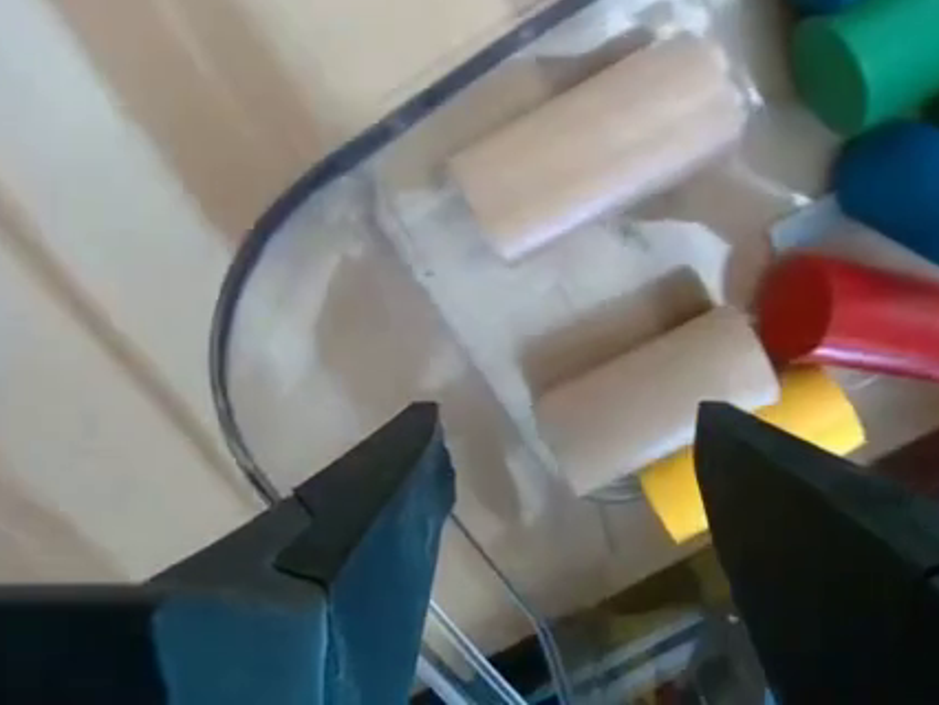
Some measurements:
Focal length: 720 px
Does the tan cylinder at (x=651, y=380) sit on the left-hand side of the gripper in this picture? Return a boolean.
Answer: false
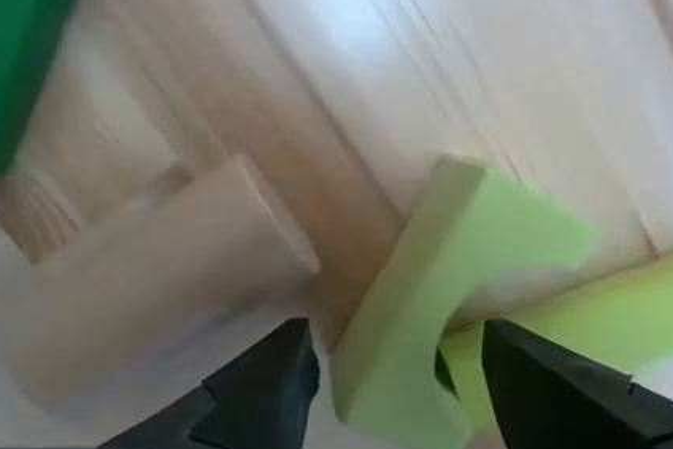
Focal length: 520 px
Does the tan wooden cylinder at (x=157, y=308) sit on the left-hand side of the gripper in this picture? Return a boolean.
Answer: true
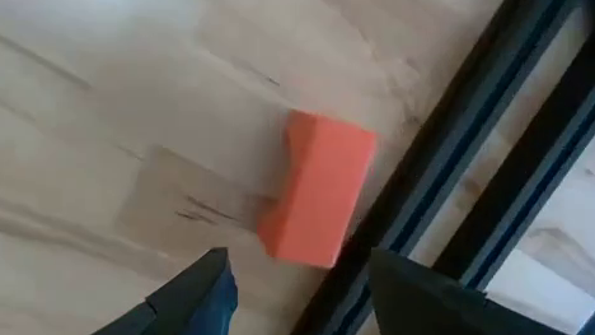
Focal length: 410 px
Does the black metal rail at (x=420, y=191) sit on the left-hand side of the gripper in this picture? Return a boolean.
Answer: false
